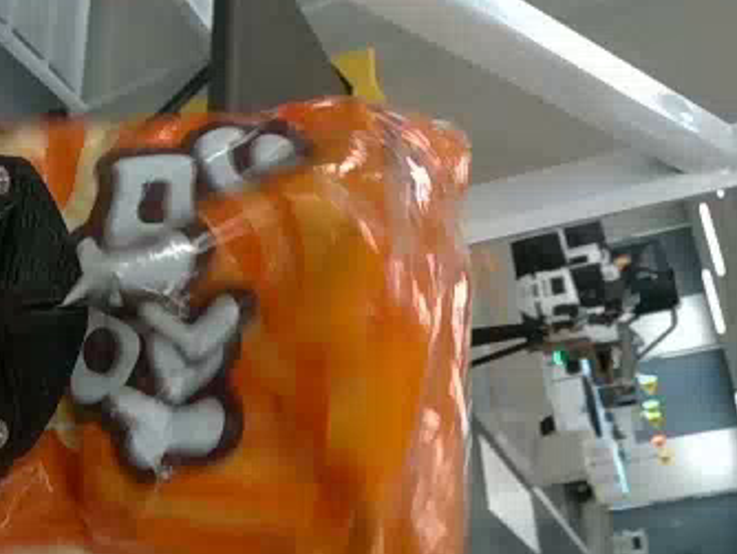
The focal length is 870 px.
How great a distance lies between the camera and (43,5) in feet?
6.57

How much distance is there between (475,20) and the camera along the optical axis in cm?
21.4

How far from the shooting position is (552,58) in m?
0.23

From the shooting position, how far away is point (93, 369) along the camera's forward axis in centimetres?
16.6
